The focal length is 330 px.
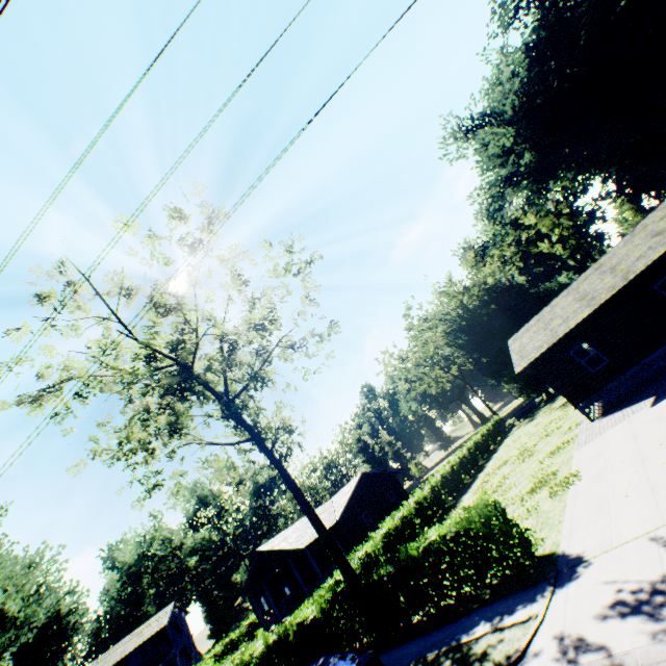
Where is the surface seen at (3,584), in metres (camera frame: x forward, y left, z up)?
(22.66, 22.41, -17.10)

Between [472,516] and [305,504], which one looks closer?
[472,516]

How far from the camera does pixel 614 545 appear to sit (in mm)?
7926

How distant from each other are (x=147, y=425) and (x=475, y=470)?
31.0 meters

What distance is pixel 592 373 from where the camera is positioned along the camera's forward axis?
18859mm

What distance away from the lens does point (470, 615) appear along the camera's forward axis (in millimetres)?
9555

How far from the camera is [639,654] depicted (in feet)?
16.9

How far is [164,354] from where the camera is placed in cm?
1830

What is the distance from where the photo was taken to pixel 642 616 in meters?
5.66

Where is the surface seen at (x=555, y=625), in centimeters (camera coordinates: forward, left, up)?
(692, -462, -609)

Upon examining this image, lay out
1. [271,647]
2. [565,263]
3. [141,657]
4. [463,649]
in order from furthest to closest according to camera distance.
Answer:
[565,263]
[141,657]
[271,647]
[463,649]

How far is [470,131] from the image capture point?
134ft

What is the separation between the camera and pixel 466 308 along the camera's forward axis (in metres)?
44.4

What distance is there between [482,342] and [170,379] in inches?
1606

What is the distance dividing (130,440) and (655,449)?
23276 millimetres

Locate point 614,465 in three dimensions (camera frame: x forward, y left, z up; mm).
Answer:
(11820, -9992, -4710)

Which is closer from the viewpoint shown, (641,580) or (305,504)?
(641,580)

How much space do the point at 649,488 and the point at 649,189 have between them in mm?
51651

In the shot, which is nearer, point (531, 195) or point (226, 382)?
point (226, 382)

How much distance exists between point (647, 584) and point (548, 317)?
19127mm

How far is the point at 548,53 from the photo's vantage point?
106ft

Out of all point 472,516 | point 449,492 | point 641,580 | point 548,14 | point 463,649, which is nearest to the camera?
point 641,580

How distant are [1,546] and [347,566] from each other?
81.2m
